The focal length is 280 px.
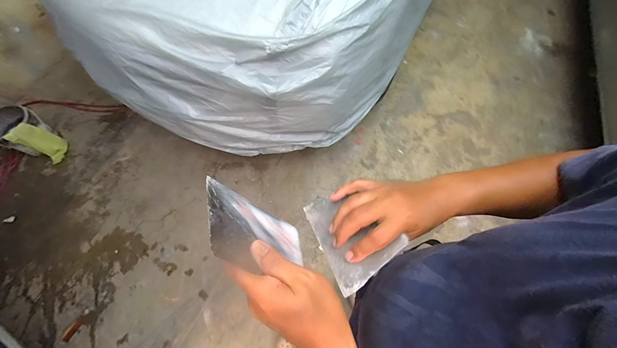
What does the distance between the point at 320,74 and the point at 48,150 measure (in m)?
1.798

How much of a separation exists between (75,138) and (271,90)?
175.1 centimetres

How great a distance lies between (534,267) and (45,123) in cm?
242.8

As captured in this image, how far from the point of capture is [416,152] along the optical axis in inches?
64.55

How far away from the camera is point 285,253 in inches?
12.38

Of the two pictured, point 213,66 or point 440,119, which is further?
point 440,119

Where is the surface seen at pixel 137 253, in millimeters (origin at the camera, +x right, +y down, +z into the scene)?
(-920, 429, 1483)

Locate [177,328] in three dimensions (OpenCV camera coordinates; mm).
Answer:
(-625, 736, 1323)

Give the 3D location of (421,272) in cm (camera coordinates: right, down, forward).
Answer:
(15.1, 13.1, 36.9)

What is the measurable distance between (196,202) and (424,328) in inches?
59.16

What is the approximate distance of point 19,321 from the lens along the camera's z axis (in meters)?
1.347

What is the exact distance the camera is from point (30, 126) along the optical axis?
63.83 inches

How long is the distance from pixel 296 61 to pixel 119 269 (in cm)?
138.6

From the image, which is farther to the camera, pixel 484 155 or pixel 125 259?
pixel 484 155

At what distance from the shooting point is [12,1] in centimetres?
170.8

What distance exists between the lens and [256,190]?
5.197 ft

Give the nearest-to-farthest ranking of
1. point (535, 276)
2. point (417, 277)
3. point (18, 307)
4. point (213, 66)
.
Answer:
point (535, 276) < point (417, 277) < point (213, 66) < point (18, 307)

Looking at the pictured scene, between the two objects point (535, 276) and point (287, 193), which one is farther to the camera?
point (287, 193)

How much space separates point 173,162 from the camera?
165.6 centimetres

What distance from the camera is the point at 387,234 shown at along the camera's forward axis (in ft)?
1.027

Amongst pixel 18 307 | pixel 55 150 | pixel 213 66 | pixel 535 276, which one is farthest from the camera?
pixel 55 150

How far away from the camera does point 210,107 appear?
1115 mm

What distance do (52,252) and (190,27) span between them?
4.891ft
